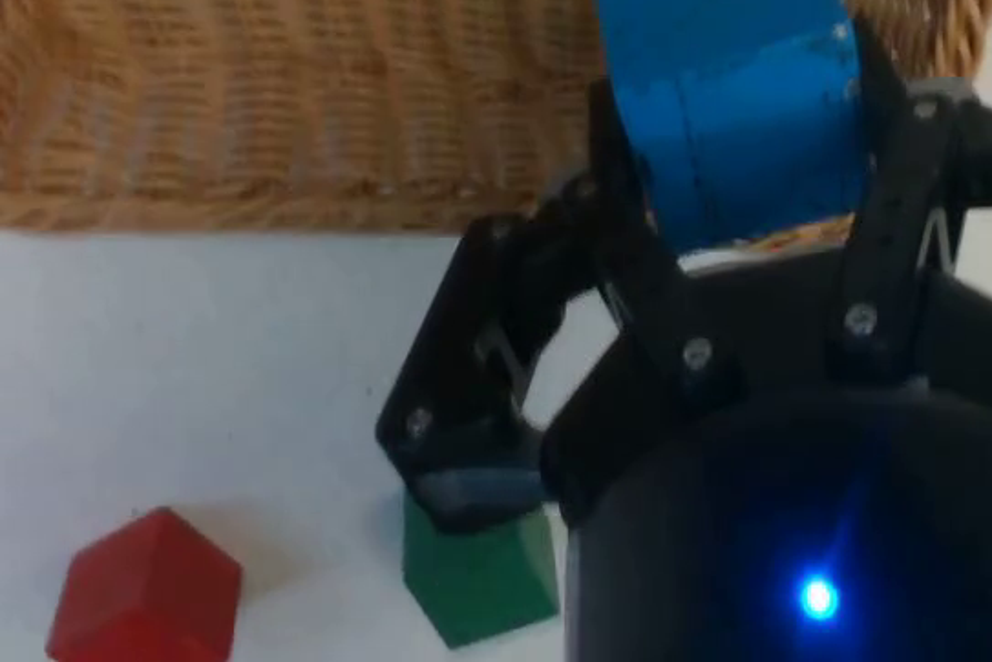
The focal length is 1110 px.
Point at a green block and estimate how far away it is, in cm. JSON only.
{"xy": [481, 587], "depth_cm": 43.7}
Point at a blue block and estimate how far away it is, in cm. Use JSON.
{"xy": [749, 112], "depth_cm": 19.1}
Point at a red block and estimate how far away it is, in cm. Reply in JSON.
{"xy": [152, 593], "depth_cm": 42.6}
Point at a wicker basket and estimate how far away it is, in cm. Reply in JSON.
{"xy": [298, 4], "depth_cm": 33.4}
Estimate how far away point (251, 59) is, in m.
0.339
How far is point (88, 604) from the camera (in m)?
0.432
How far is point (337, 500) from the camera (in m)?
0.470
